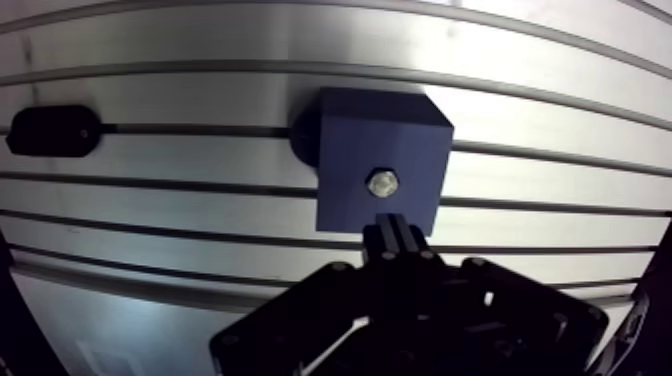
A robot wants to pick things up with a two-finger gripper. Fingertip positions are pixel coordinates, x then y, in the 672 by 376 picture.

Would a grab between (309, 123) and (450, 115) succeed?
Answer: Yes

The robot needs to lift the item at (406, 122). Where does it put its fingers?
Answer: [[309, 145], [449, 115]]

